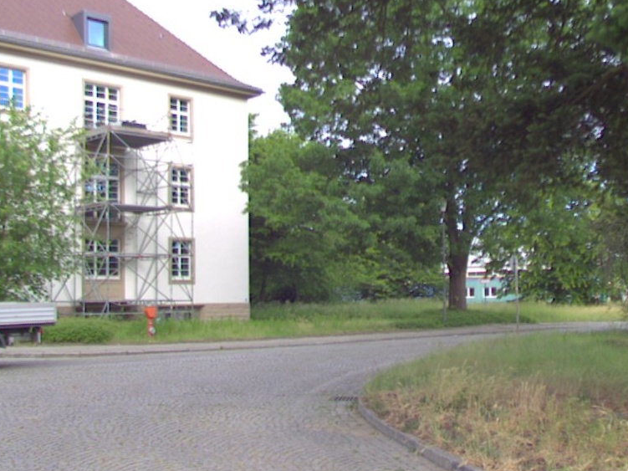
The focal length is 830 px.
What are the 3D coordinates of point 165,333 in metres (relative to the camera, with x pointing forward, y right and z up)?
(27.74, -4.91, -3.16)

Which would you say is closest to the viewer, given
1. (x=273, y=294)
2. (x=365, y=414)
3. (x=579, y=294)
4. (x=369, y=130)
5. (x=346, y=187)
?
(x=365, y=414)

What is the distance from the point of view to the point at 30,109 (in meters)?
37.0

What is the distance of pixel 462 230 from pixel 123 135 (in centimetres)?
1555

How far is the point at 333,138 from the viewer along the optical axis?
3585 centimetres

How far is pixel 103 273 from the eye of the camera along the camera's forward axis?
3877 cm

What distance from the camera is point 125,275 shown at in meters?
39.4

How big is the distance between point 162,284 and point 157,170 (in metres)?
5.36

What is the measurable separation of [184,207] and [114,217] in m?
3.94

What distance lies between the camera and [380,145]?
37220mm

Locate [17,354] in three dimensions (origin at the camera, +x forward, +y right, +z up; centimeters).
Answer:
(1769, -621, -244)

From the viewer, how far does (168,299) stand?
4080cm

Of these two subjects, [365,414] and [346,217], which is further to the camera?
[346,217]

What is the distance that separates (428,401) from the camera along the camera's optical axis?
32.5ft

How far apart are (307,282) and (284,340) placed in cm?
2720

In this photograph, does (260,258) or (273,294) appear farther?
(273,294)

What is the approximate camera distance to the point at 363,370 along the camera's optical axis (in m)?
18.1

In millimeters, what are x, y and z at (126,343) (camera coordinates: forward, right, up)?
(26144, -5815, -3296)

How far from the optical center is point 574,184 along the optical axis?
30.2 feet

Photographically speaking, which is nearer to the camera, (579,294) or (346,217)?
(346,217)

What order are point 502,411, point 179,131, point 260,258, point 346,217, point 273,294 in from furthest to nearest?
1. point 273,294
2. point 260,258
3. point 179,131
4. point 346,217
5. point 502,411

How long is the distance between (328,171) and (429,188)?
4.23 metres

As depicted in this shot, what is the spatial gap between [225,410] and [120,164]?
1172 inches
